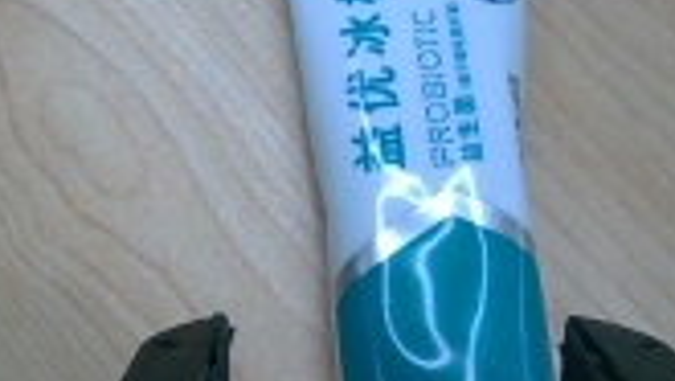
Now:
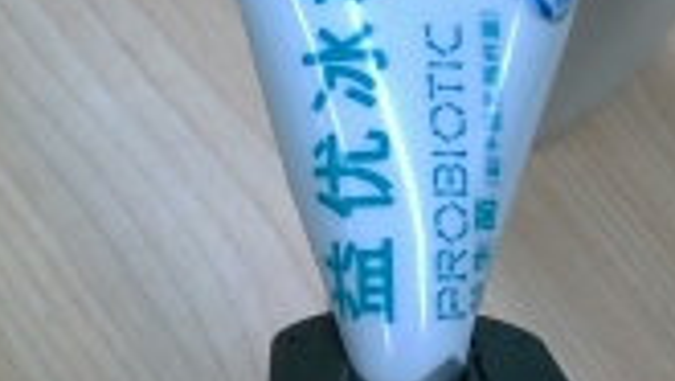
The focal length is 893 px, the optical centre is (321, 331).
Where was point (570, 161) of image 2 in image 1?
out of view
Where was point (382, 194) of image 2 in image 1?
moved
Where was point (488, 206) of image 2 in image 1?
moved
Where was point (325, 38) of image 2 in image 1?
moved
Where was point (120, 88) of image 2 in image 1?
out of view
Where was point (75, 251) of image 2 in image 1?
out of view
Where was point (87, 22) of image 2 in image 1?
out of view
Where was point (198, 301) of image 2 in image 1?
out of view
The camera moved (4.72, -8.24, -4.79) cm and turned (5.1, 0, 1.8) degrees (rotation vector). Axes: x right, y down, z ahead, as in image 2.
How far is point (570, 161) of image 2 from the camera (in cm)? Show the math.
Match in image 1: out of view, so can't triangulate
Estimated depth ≈ 23.8 cm
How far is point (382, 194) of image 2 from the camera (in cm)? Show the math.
Match in image 1: it moved, so can't triangulate
Estimated depth ≈ 8.3 cm
